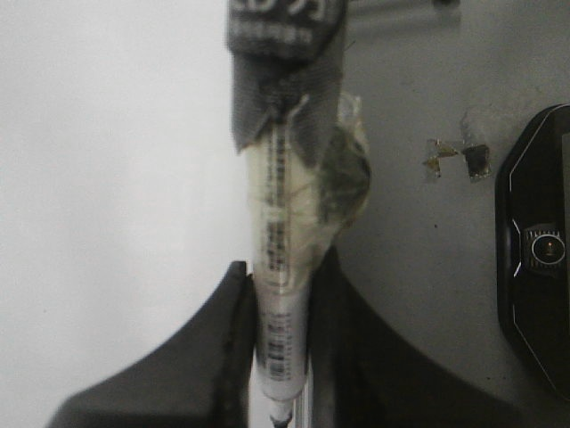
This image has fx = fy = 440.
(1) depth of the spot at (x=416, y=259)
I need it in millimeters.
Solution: Around 980 mm
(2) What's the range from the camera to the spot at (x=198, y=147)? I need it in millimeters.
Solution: Around 316 mm
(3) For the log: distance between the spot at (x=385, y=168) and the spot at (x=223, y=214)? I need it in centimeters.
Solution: Around 77.0 cm
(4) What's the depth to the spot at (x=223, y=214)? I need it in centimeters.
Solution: Around 32.5 cm
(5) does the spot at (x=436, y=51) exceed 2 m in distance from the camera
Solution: Nope
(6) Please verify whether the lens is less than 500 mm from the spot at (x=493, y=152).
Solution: Nope
